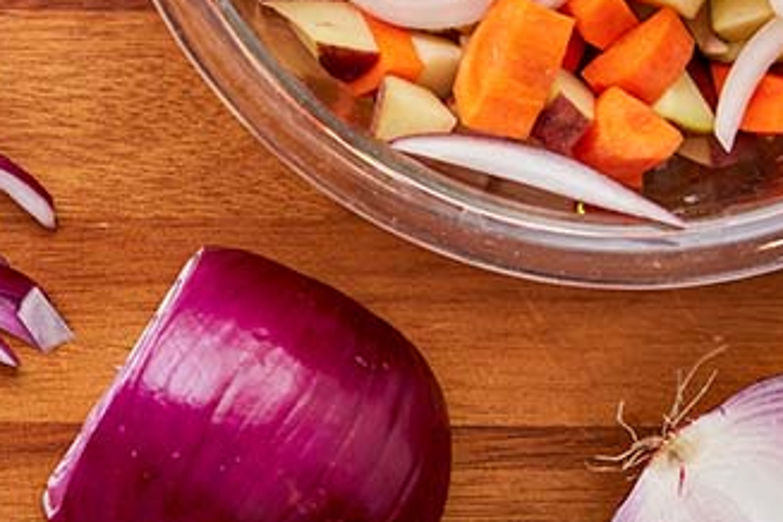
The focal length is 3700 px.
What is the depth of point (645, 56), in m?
0.781
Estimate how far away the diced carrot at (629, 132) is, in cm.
78.2
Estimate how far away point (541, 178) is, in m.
0.783
